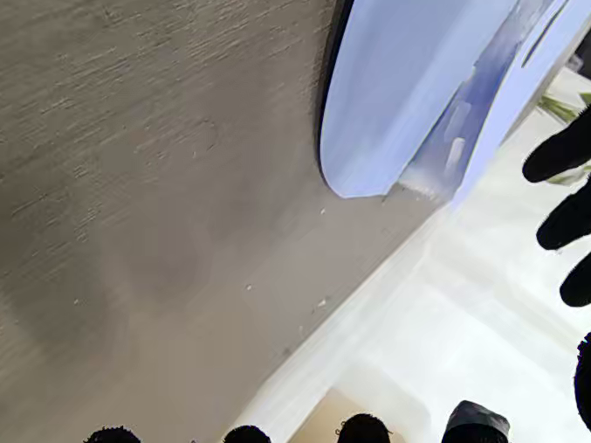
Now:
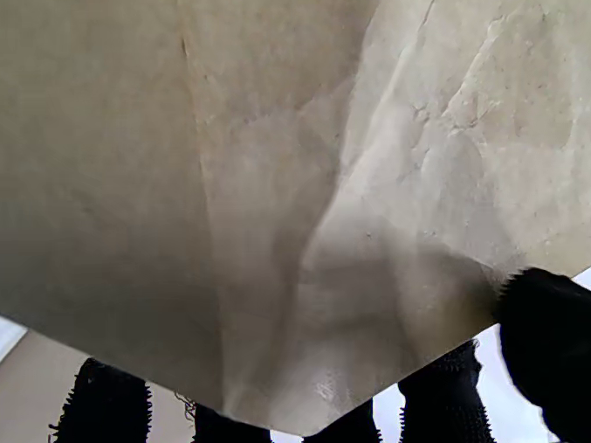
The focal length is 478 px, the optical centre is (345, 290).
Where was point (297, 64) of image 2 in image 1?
out of view
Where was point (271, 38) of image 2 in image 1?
out of view
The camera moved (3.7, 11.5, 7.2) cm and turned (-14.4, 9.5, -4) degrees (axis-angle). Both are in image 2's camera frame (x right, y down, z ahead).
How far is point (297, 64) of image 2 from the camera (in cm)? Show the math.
In image 1: out of view, so can't triangulate
Estimated depth ≈ 7.8 cm
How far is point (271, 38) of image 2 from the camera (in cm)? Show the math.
In image 1: out of view, so can't triangulate
Estimated depth ≈ 7.6 cm
